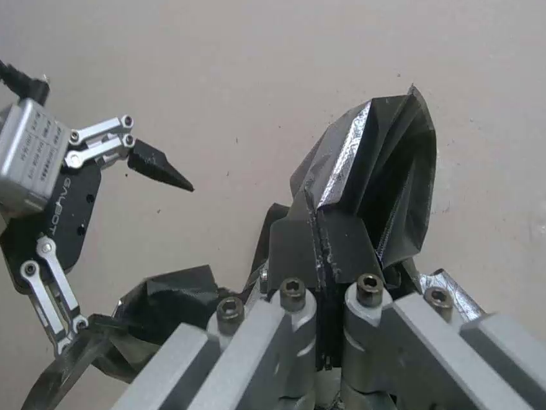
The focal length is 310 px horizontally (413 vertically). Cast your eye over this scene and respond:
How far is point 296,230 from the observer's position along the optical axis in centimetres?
12.9

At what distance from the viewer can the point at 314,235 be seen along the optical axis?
128 millimetres

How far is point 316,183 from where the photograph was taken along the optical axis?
0.151 meters

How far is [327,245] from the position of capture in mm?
120

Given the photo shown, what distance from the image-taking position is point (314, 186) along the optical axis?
151 millimetres

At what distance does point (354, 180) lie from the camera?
0.143 meters

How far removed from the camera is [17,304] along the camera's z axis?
2.470 ft

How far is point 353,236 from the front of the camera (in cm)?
12.4
